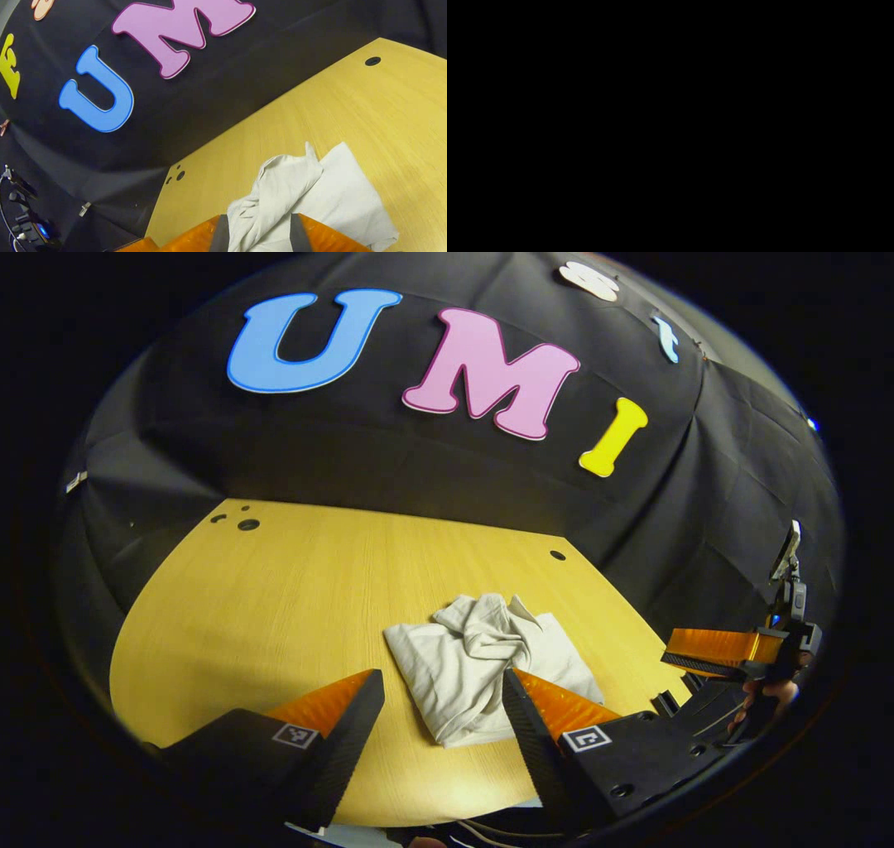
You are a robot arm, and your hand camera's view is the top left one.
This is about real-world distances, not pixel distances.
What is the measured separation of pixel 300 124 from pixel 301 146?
88mm

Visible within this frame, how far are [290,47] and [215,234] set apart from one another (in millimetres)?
595

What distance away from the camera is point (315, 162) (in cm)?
35.2

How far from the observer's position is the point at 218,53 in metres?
0.554

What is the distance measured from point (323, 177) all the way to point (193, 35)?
49.6 centimetres

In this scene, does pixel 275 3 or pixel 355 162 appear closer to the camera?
pixel 355 162

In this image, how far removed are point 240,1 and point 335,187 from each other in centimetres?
53.3

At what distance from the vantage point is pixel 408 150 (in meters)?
0.223

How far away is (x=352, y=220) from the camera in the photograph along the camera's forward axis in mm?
218

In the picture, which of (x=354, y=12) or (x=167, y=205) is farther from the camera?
(x=167, y=205)

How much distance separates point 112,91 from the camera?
23.61 inches

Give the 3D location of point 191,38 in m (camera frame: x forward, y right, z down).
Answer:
(0.511, -0.094, -0.268)

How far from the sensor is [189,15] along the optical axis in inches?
18.16

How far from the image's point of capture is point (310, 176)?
0.328m

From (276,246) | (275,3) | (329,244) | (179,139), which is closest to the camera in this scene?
(329,244)

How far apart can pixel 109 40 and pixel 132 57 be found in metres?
0.097

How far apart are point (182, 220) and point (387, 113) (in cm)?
62.8

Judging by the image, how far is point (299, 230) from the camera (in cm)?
11.1

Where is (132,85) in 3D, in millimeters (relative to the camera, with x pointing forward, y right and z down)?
(594, -293, -143)

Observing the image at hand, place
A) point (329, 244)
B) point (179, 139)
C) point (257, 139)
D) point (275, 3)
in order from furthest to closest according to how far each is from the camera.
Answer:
point (179, 139)
point (257, 139)
point (275, 3)
point (329, 244)

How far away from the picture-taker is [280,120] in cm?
58.0

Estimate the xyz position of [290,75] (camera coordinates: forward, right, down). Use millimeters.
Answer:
(626, 215, -188)

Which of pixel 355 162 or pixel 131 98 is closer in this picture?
pixel 355 162
